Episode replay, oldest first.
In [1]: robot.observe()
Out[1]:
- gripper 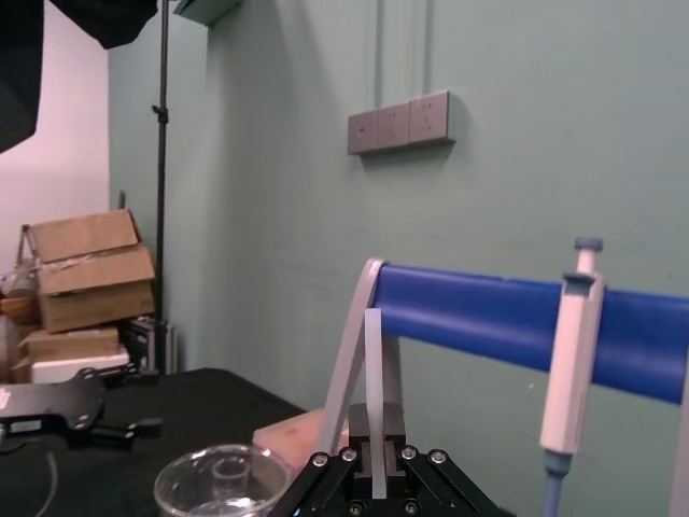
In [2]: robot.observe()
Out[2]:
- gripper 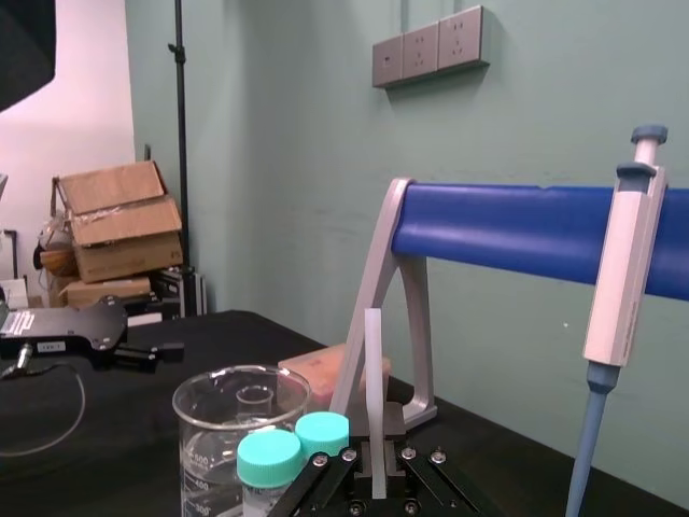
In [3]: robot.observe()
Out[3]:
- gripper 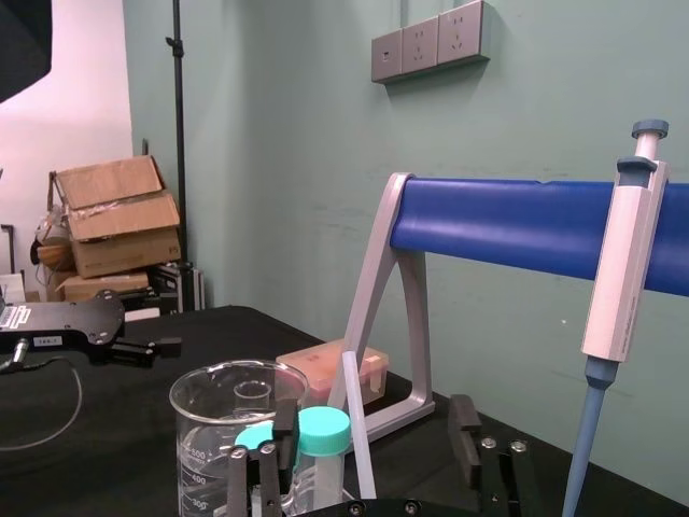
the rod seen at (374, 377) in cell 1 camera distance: 16.4 cm
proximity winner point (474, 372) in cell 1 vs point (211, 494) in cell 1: point (211, 494) in cell 1
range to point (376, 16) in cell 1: 94.3 cm
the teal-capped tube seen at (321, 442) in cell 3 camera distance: 23.2 cm
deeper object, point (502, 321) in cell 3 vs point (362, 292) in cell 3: point (502, 321) in cell 3
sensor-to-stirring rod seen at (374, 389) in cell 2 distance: 16.1 cm
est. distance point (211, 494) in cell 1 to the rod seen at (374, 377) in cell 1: 24.7 cm
